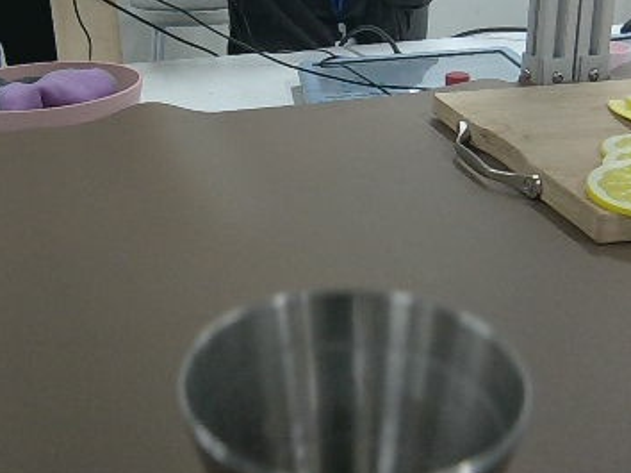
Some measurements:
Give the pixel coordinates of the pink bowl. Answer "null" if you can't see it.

32,93

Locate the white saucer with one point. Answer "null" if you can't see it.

null

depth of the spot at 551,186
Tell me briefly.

Close to 46.0 cm.

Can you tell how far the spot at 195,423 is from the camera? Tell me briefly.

It's 11.7 cm away.

